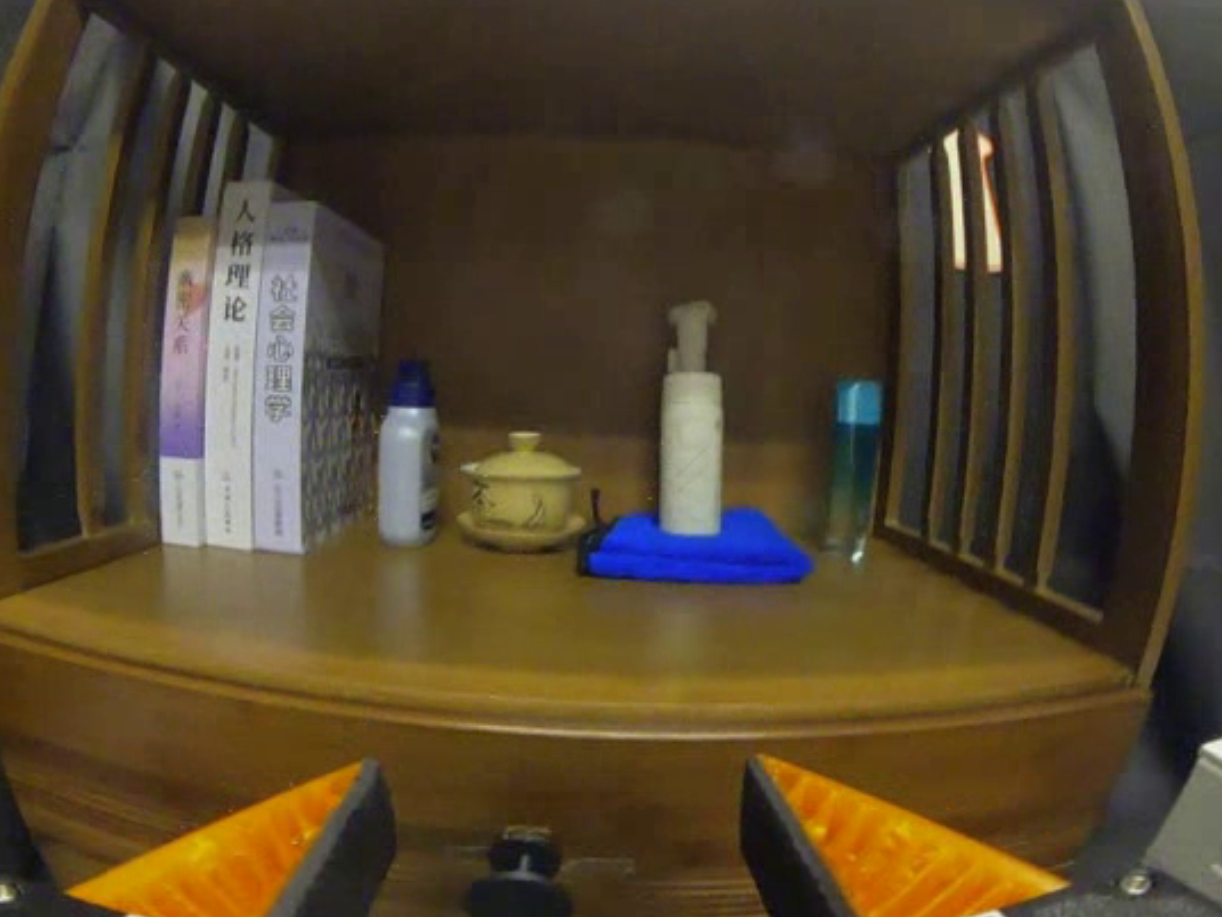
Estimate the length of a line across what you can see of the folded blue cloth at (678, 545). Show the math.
True span ≈ 12.9 cm
Edge pixels: (593, 545), (801, 545)
Span in pixels = 801 - 593 = 208 px
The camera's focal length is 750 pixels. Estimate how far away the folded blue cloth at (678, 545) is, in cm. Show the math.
Distance from the camera = focal length * true span / span in pixels = 750 * 12.9 / 208 = 46.5 cm
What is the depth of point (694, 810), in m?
0.25
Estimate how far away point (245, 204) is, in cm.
42.4
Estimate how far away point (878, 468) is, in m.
0.60
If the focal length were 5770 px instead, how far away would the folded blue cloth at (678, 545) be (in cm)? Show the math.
Distance from the camera = focal length * true span / span in pixels = 5770 * 12.9 / 208 = 357.9 cm
